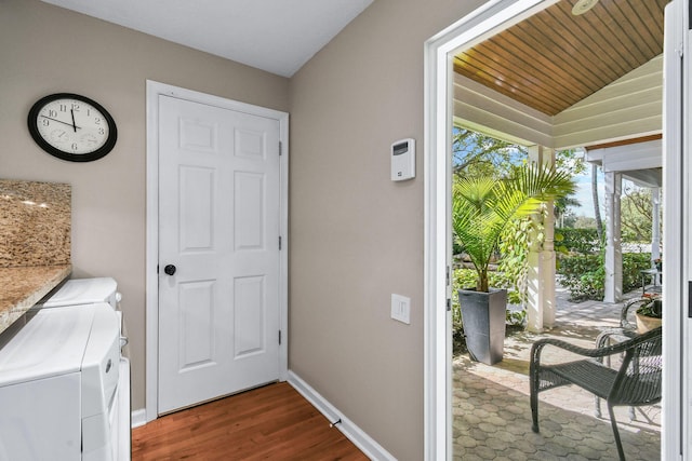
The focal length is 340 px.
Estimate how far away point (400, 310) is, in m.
1.657
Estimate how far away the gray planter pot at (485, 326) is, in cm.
149.9
